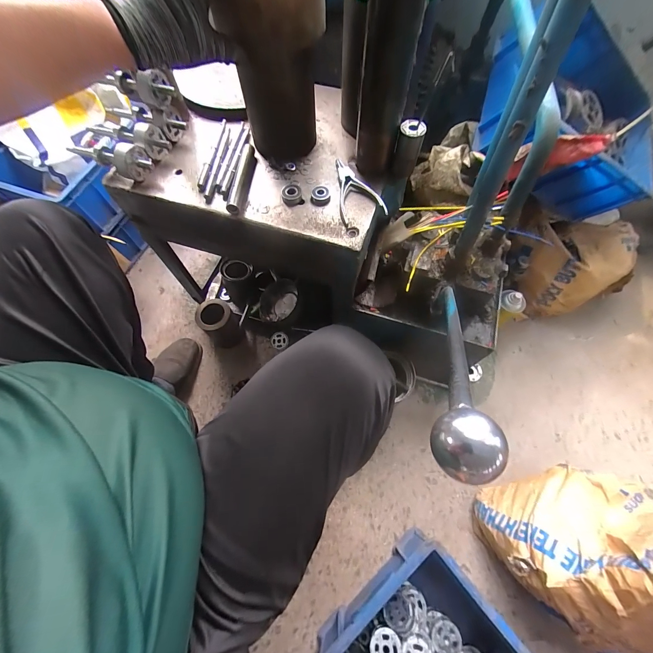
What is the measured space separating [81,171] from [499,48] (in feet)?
3.49

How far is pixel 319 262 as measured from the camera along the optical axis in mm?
511

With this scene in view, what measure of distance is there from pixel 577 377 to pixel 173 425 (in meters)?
0.98

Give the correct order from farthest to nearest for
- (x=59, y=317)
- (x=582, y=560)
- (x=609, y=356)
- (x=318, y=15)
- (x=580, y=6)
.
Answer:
1. (x=609, y=356)
2. (x=582, y=560)
3. (x=59, y=317)
4. (x=318, y=15)
5. (x=580, y=6)

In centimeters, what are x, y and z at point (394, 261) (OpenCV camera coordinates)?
(14.5, -13.9, 64.7)

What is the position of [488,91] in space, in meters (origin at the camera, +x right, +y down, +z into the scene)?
(0.340, -0.493, 0.634)

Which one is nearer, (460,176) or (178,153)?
(178,153)

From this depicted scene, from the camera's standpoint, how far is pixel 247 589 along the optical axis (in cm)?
31.3

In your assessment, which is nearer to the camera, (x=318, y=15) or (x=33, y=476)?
(x=33, y=476)

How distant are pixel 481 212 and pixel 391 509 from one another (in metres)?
0.64

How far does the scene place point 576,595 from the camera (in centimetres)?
45.5

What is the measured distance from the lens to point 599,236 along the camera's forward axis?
29.16 inches

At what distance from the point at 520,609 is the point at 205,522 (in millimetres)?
708

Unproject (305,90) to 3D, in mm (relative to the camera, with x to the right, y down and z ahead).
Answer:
(-33, -367, 471)

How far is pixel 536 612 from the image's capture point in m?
0.61

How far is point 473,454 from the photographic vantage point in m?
0.12

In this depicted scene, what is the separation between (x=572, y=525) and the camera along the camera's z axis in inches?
21.23

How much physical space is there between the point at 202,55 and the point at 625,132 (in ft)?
2.94

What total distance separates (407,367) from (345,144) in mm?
459

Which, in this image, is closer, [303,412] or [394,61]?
[303,412]

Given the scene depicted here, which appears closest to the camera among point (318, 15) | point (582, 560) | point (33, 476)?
point (33, 476)

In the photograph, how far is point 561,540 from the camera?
52.2 centimetres

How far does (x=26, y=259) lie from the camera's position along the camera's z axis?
1.314ft
